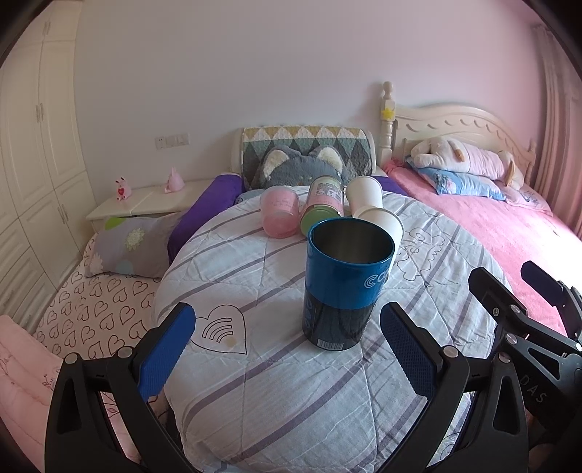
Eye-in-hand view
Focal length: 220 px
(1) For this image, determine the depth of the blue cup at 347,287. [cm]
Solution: about 14.5 cm
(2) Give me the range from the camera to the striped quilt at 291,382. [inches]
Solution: about 6.5 in
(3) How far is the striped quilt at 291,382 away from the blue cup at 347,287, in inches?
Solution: about 3.9 in
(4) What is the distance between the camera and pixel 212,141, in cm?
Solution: about 120.8 cm
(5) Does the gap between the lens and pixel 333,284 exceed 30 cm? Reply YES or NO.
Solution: NO
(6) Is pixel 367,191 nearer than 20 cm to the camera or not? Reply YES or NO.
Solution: NO
